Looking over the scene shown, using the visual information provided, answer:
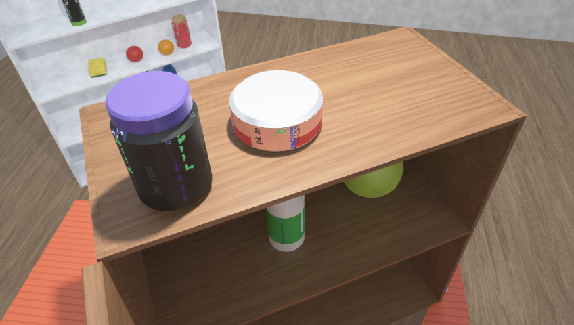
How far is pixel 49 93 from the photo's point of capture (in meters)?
1.609

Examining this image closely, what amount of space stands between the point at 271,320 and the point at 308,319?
0.188 ft

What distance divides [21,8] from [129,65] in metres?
0.399

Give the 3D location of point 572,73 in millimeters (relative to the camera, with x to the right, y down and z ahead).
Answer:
(1570, -490, 2381)

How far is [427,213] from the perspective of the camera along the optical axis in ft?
1.838

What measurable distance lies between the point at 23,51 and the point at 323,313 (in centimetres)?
152.4

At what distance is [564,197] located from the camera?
5.789ft

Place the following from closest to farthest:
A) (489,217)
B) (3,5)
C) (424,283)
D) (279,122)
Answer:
(279,122) → (424,283) → (3,5) → (489,217)

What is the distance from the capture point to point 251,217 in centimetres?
56.5

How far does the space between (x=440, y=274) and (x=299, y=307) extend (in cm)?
21.7

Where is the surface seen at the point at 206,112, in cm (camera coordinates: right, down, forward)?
(-8.0, -5.0, 43.1)

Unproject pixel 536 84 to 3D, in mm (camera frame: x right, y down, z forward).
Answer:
(1335, -415, 2315)

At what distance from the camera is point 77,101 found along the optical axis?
5.942 feet

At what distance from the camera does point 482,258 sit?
157.3 cm

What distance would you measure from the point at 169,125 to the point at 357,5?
8.960 feet

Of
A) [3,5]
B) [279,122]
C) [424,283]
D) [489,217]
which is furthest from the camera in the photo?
[489,217]

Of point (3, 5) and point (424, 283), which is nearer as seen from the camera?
point (424, 283)

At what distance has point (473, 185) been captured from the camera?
0.508 m

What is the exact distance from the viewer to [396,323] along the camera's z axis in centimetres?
65.0

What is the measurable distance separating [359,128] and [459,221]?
0.234 meters

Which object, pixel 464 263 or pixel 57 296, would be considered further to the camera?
pixel 464 263

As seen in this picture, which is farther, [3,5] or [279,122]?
[3,5]

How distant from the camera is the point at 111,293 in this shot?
12.29 inches
